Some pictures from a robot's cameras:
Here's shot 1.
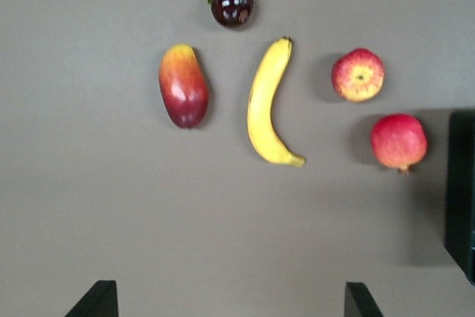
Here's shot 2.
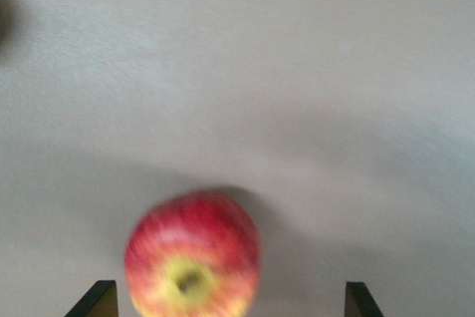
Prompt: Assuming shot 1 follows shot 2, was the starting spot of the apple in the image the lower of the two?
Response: yes

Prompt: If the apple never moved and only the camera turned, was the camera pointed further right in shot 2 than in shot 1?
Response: yes

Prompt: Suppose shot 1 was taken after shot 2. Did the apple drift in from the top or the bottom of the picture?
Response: the bottom

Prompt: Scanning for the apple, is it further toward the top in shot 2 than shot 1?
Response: no

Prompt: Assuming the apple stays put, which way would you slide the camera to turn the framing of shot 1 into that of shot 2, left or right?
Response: right

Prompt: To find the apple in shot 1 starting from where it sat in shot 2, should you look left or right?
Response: right

